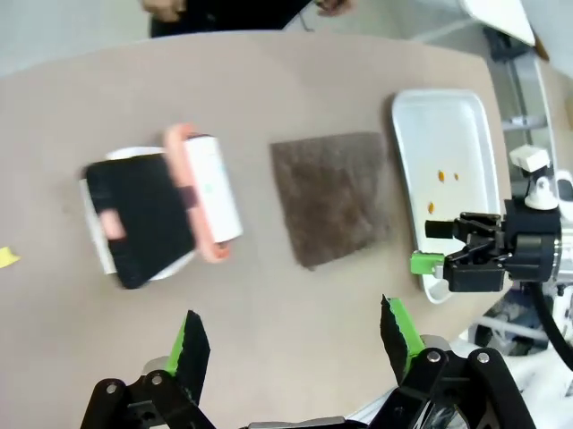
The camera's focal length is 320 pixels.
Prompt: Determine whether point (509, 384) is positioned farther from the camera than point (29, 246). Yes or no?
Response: no

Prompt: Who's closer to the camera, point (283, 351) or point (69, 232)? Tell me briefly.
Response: Point (69, 232).

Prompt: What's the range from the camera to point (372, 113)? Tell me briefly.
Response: About 46.7cm from the camera.

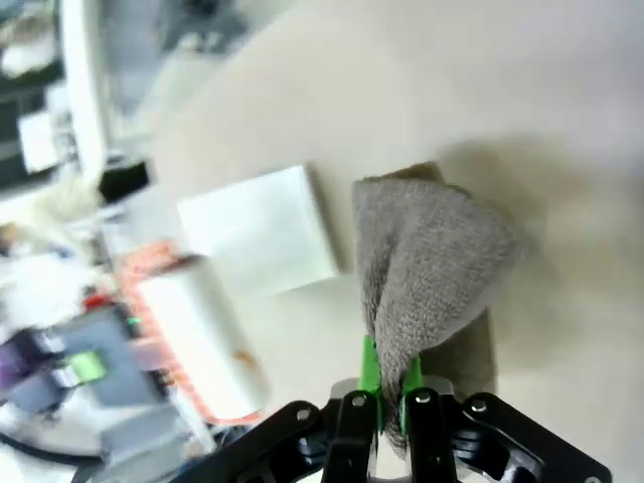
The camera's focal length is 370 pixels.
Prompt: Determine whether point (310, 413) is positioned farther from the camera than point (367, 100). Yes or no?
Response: no

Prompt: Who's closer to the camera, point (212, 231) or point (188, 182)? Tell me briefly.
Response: Point (212, 231).

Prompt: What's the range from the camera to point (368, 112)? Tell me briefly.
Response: About 25.1cm from the camera.

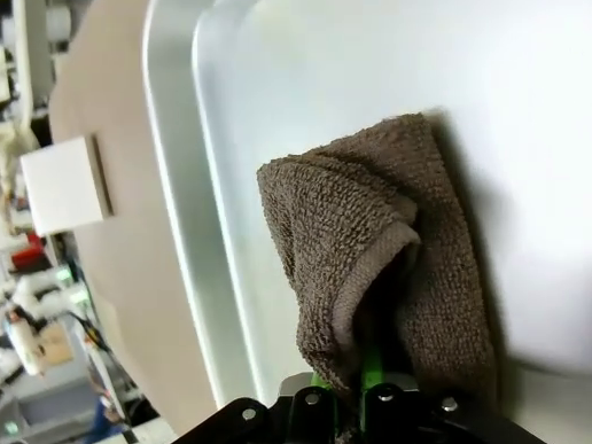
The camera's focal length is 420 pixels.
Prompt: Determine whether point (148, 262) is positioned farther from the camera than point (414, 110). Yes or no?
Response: yes

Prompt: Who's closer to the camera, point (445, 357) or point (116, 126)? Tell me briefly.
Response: Point (445, 357).

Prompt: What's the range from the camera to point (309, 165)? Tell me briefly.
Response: About 11.9cm from the camera.

